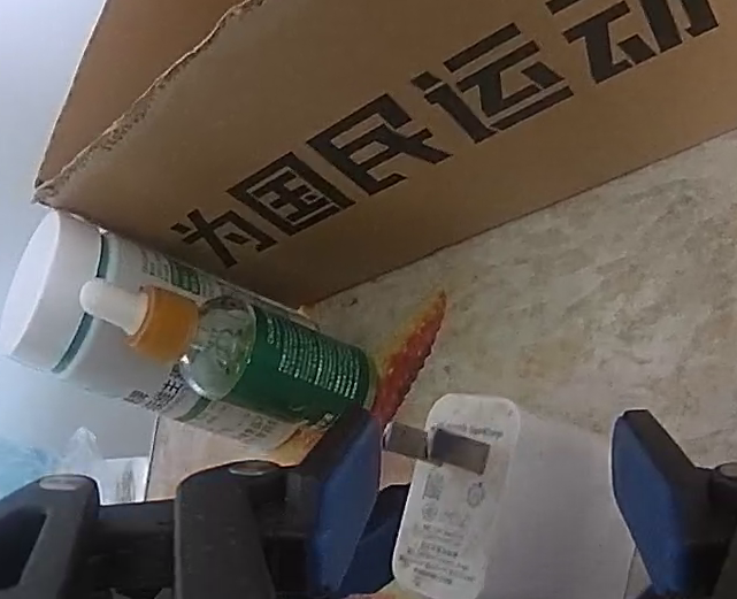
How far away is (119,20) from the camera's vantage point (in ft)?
1.047

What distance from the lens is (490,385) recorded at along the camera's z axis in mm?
249

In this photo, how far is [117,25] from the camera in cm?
31.8

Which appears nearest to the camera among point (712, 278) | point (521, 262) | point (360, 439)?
point (360, 439)

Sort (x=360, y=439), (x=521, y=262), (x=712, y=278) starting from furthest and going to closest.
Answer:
1. (x=521, y=262)
2. (x=712, y=278)
3. (x=360, y=439)

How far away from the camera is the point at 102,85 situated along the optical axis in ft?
1.010

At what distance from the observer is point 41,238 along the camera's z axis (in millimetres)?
280

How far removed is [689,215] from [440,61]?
7.7 centimetres

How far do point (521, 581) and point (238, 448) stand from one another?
224 millimetres

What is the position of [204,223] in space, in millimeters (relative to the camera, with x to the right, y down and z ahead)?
(-55, -24, 281)

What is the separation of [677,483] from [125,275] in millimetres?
215

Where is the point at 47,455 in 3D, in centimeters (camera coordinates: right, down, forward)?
(-28.0, 13.7, 70.3)

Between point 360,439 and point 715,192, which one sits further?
point 715,192

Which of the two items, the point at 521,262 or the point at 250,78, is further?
the point at 521,262

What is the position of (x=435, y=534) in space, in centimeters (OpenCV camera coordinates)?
(1.1, 4.1, 14.6)

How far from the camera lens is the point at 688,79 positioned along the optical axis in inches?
7.48

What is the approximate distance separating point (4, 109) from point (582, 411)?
35.41 inches

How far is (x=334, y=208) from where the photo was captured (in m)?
0.264

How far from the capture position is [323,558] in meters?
0.097

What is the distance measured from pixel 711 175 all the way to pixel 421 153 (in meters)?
0.078

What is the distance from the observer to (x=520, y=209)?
255 millimetres

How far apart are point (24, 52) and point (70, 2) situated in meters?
0.097
